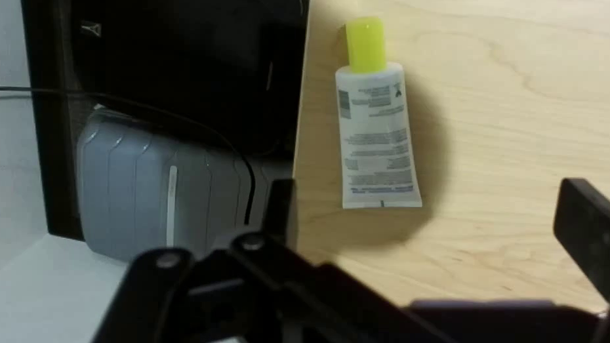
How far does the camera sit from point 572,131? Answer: 11.1 inches
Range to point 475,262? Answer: 13.0 inches
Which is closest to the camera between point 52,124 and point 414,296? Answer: point 414,296
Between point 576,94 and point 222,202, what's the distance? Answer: 32.4 inches
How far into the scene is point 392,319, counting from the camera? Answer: 3.3 inches
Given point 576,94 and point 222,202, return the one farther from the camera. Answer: point 222,202
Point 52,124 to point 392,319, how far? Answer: 50.3 inches
